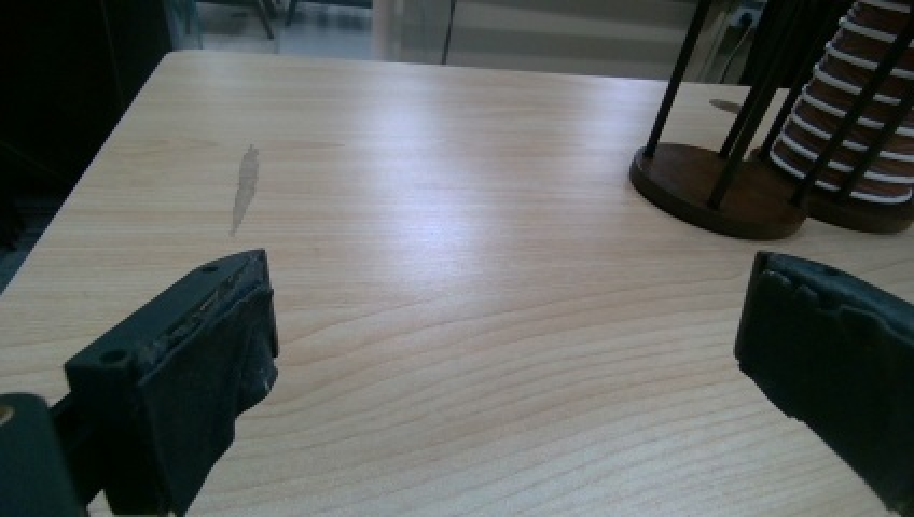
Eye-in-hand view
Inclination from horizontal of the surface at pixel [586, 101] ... 0 deg
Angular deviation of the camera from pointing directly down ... 54 deg
